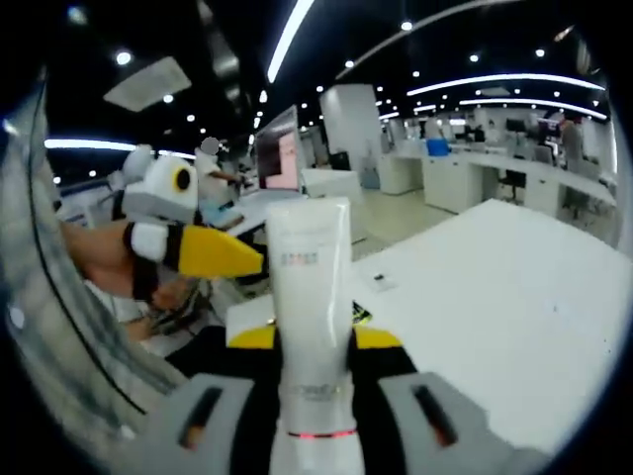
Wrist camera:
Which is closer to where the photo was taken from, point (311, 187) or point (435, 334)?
Point (435, 334)
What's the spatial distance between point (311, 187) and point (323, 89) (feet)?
Roughly 12.1 ft
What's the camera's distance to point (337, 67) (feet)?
Roughly 10.2 ft
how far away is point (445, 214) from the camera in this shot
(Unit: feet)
Roughly 7.6 ft
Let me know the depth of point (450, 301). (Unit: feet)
Roughly 1.1 ft
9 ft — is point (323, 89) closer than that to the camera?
No
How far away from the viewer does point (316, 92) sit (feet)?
Roughly 13.8 ft
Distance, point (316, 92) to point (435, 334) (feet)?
Roughly 17.7 ft
